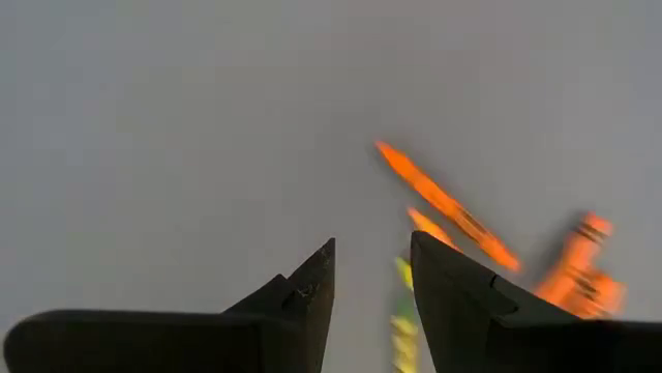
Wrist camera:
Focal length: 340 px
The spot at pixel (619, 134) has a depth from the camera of 0.177 meters.
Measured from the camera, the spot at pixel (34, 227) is 0.160 meters away.
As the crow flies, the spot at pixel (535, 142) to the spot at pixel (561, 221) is 0.049 meters.
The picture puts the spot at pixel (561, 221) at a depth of 0.186 meters.
